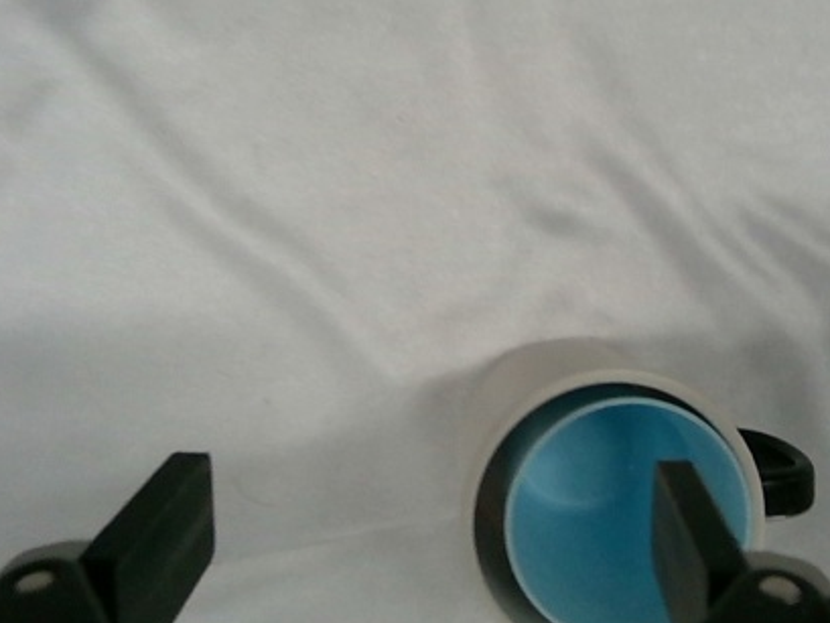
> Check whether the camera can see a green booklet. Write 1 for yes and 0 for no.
0
> Determine the lateral and vertical displacement of the end effector required to align it with the cloth @ 335,112 in the end effector's frame. Report lengths in centimetres.
Left by 5 cm, up by 8 cm
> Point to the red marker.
I can't spot any red marker.
